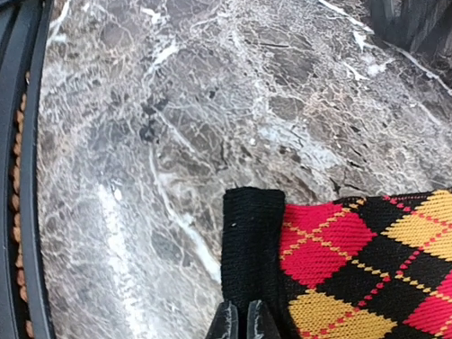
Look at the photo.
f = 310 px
Query: How far must I translate sideways so my jaws align with the argyle sock in centimetres? Roughly is fine.
Result: right 6cm
Query: What's the depth to the argyle sock in centimetres? Roughly is fine.
Result: 10cm
